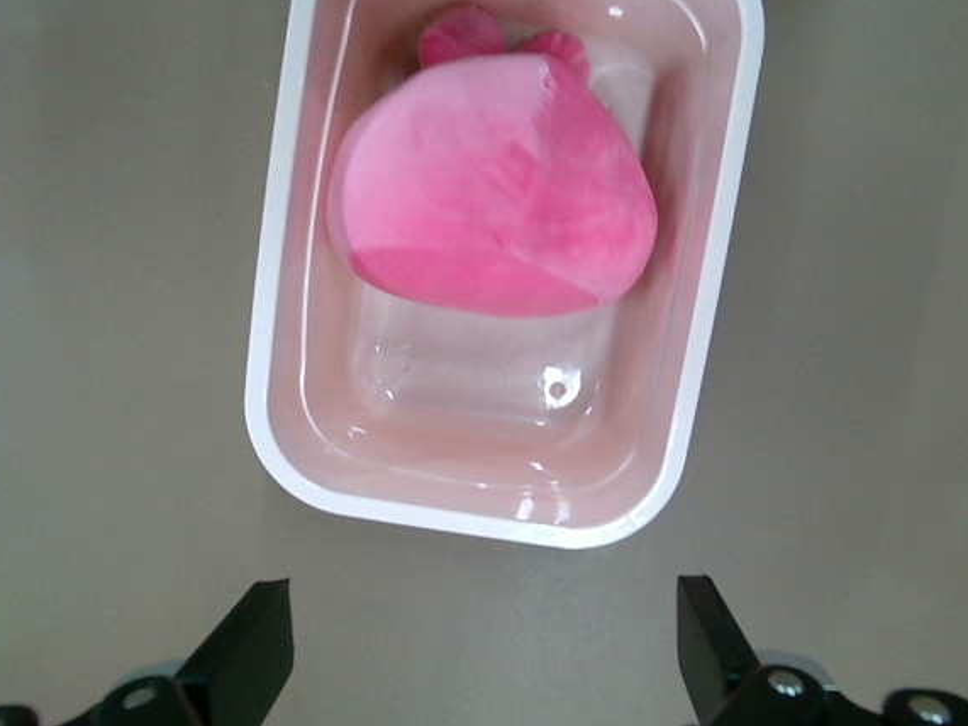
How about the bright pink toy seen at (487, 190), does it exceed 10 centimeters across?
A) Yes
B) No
A) Yes
